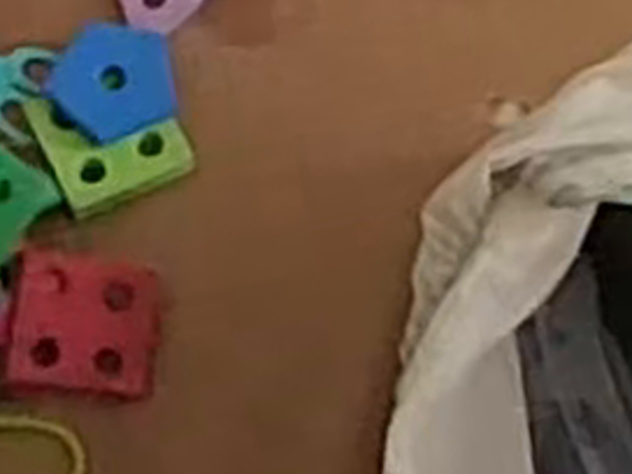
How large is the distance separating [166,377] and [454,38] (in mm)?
182

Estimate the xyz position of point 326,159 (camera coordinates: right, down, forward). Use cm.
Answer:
(0.4, -3.1, 72.1)

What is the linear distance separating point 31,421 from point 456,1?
0.792 feet

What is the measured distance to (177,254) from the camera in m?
0.703

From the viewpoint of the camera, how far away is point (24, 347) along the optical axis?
681mm

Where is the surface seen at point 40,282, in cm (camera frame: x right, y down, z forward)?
(-10.3, 1.7, 68.3)

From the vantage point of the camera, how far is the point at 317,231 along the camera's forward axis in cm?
71.1

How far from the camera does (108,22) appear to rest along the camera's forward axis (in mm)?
729

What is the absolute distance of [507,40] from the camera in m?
0.739

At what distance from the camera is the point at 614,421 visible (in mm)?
631

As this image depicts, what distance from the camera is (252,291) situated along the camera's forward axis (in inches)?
27.58

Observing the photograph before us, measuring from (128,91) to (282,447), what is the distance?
152mm

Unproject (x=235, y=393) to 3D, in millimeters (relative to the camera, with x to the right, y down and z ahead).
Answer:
(-30, 60, 690)

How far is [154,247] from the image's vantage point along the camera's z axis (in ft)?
2.308

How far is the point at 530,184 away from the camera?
47.4cm

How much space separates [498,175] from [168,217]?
9.98 inches
